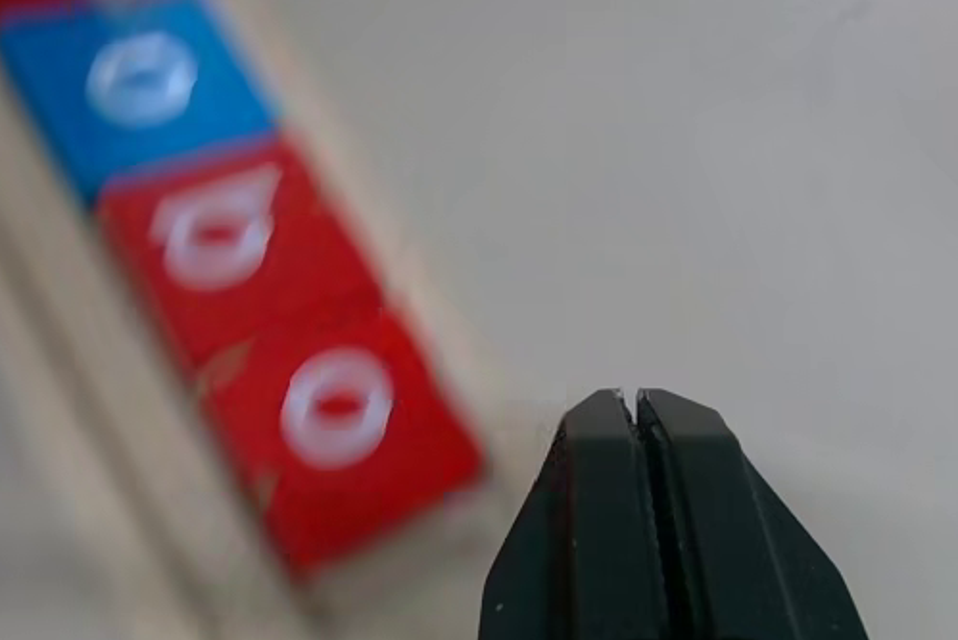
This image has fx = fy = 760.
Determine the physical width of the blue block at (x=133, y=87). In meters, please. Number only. 0.030
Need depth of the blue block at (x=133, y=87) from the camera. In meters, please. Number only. 0.114
